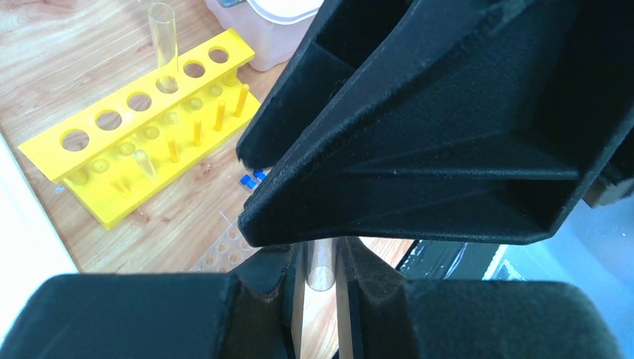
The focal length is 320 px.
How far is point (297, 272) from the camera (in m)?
0.09
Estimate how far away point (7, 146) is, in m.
0.33
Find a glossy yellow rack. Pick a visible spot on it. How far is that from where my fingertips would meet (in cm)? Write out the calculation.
Where the fingertips would meet: pixel (321, 223), depth ≈ 14.9 cm
Glossy yellow rack: pixel (119, 164), depth ≈ 35.5 cm
Ahead = object depth − fingertip depth = 35.5 − 14.9 = 20.6 cm
Right of the fingertips ≈ -22.4 cm
Down from the fingertips ≈ -3.9 cm
Total distance = √(ahead² + right² + down²) = √(20.6² + (-22.4)² + (-3.9)²) = 30.7 cm
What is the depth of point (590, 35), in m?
0.05
